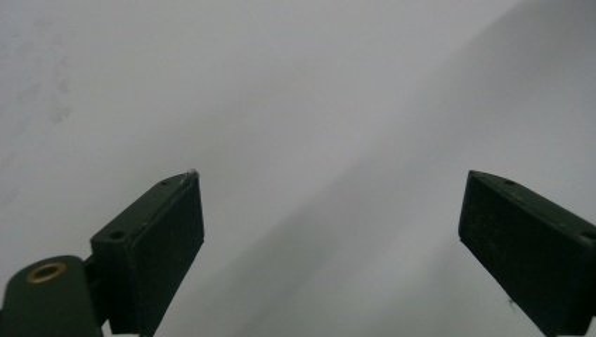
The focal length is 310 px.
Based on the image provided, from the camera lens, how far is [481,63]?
197mm

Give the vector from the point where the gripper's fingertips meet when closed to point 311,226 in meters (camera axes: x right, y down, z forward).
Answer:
(-0.003, 0.021, 0.036)

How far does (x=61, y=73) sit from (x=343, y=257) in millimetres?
213

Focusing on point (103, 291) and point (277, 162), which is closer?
point (103, 291)

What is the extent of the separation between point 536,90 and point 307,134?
14.5 centimetres

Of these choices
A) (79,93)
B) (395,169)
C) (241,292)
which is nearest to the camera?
(241,292)

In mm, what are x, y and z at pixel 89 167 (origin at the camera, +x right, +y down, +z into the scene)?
(-115, -1, 167)

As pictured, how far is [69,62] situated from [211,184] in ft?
0.460

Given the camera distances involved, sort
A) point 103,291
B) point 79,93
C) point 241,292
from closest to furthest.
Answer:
1. point 103,291
2. point 241,292
3. point 79,93

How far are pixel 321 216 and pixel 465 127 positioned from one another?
0.101m

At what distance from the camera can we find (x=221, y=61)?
0.664 ft

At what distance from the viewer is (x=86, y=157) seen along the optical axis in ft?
0.558

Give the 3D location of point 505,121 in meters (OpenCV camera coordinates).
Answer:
(0.121, -0.028, 0.177)

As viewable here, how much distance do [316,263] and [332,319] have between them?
24mm

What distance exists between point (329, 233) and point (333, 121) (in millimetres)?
67

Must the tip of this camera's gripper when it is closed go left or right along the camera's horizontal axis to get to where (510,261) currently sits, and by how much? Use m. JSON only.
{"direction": "right", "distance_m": 0.043}

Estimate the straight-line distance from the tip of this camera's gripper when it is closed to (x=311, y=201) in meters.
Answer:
0.043

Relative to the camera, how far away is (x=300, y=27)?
216 mm

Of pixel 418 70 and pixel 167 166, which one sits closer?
pixel 167 166

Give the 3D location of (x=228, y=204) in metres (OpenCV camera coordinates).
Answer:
(-0.036, 0.018, 0.156)

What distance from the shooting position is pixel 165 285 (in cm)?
7.6

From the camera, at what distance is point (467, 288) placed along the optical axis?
0.445 ft

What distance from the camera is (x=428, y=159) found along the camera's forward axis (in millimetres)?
166

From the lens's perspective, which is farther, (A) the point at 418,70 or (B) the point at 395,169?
(A) the point at 418,70

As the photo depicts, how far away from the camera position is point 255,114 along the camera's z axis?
18.2 centimetres

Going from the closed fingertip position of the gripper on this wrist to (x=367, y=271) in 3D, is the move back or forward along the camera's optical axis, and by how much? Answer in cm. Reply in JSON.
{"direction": "forward", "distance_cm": 2.6}

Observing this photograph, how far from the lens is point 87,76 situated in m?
0.197
